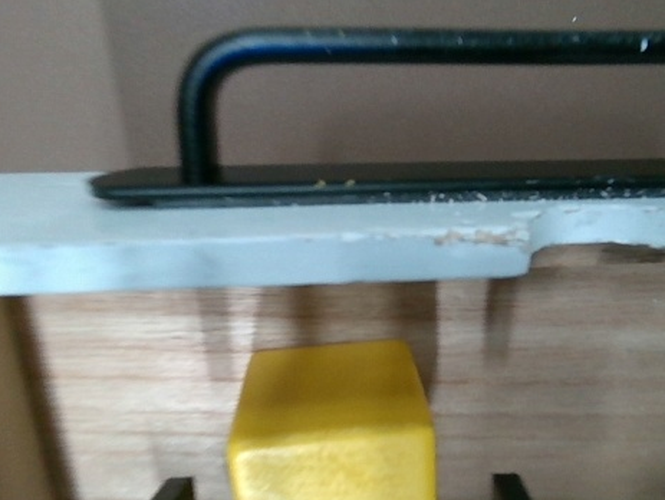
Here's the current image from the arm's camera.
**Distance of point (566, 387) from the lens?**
That's 0.191m.

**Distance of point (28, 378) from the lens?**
That's 0.183m.

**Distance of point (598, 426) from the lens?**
That's 0.197m.

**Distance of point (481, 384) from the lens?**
That's 0.190m.

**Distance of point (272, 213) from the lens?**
That's 0.105m.

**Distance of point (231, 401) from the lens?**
That's 0.187m.

